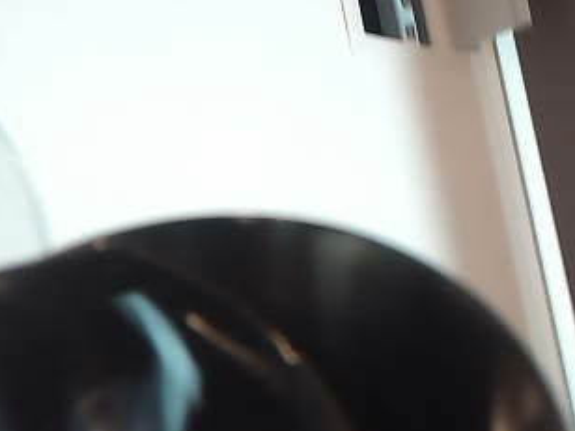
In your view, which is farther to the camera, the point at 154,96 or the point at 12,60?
the point at 154,96

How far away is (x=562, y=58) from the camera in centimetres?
51.2

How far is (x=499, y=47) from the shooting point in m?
0.57

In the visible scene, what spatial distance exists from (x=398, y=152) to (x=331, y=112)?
5.5cm

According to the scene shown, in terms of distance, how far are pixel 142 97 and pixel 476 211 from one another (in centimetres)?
23.9

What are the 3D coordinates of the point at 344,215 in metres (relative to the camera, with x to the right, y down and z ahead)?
(0.029, 0.000, 0.437)

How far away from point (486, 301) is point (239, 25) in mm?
221

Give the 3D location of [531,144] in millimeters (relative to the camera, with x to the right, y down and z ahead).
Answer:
(168, -49, 575)

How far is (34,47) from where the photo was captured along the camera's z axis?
0.34 m

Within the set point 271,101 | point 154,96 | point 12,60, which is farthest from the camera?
point 271,101

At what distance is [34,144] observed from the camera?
1.089 ft

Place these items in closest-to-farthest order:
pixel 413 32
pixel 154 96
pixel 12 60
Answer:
pixel 12 60 < pixel 154 96 < pixel 413 32

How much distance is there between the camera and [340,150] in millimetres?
448

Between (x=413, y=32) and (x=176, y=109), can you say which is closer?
(x=176, y=109)

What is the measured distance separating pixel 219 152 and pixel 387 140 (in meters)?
0.12

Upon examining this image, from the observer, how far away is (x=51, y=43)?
0.35 metres

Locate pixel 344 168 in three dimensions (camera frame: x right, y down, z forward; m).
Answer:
(0.030, -0.025, 0.446)

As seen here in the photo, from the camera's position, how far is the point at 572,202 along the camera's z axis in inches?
20.22

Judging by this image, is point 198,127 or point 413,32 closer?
point 198,127

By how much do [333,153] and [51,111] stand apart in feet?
0.51

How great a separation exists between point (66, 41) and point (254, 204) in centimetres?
10.8

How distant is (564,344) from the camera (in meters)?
0.55

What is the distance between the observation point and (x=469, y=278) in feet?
1.64
